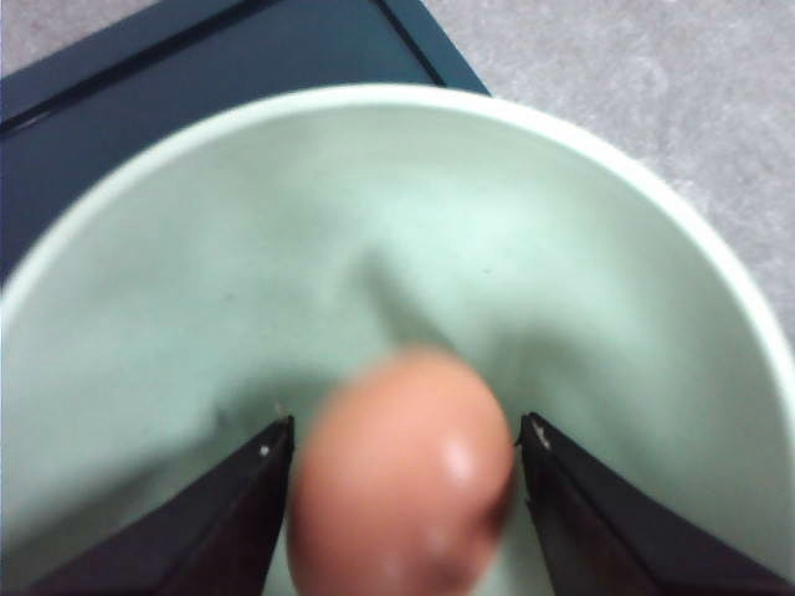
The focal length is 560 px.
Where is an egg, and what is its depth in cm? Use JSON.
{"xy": [401, 491], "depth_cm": 9.4}
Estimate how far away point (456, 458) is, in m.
0.097
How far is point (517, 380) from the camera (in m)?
0.145
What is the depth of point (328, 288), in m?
0.138
